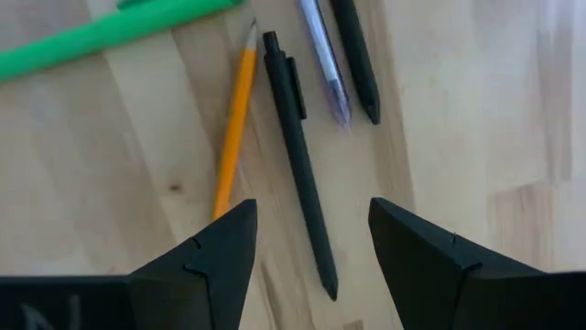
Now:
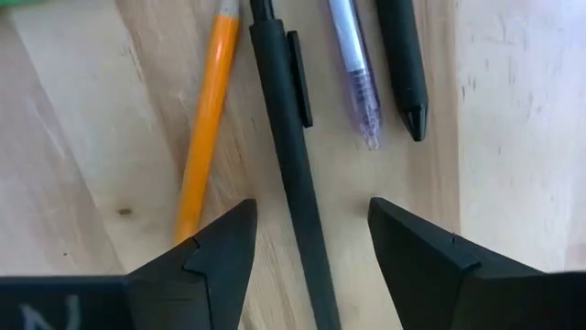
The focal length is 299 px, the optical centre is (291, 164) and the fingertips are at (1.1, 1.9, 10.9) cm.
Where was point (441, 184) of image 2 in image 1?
[395, 154]
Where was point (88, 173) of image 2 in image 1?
[149, 160]
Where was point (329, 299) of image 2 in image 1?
[327, 253]
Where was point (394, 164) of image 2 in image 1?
[362, 141]
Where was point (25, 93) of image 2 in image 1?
[111, 105]
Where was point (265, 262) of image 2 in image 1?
[277, 223]
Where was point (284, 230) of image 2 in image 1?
[290, 194]
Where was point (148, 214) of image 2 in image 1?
[193, 189]
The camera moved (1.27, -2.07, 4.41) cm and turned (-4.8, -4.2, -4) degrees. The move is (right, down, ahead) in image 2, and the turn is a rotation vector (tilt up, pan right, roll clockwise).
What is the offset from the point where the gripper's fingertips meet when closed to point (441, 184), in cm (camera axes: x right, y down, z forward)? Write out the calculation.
Same point in image 1: (395, 154)
Lens distortion: small
Without the rotation = (395, 154) rotated by (4.8, 4.2, 4) degrees = (422, 136)
Parallax in y = 136 − 184 = -48 px
Pixels from centre = 136 − 164 = -28 px
Depth = (focal length × move down − pixels from centre × move ahead) / parallax = (299 × (-2.07) − (-28) × 4.41) / (-48) = (-618.93 − (-123.48)) / (-48) = -495.45 / (-48) = 10.3 cm
Right of the camera = (x − centre x) × depth / focal length = (441 − 291) × 10.3 / 299 = 5.2 cm
Down from the camera = (y − centre y) × depth / focal length = (184 − 164) × 10.3 / 299 = 0.7 cm
Offset = (right, down, depth) − fingertips = (5.2, 0.7, 10.3) − (1.1, 1.9, 10.9) = (4.1, -1.2, -0.6) cm
Is that point where the fingertips would close? maybe
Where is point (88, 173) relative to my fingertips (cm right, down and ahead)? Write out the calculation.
Same point in image 1: (149, 160)
Lens distortion: small
Without the rotation = (149, 160) rotated by (4.8, 4.2, 4) degrees = (176, 126)
Parallax in x = 176 − 88 = 88 px
Pixels from centre = 176 − 291 = -115 px
Depth = (focal length × move right − pixels from centre × move ahead) / parallax = (299 × 1.27 − (-115) × 4.41) / 88 = (379.73 − (-507.15)) / 88 = 886.88 / 88 = 10.1 cm
Right of the camera = (x − centre x) × depth / focal length = (88 − 291) × 10.1 / 299 = -6.9 cm
Down from the camera = (y − centre y) × depth / focal length = (173 − 164) × 10.1 / 299 = 0.3 cm
Offset = (right, down, depth) − fingertips = (-6.9, 0.3, 10.1) − (1.1, 1.9, 10.9) = (-8.0, -1.6, -0.8) cm
Is that point where the fingertips would close? no
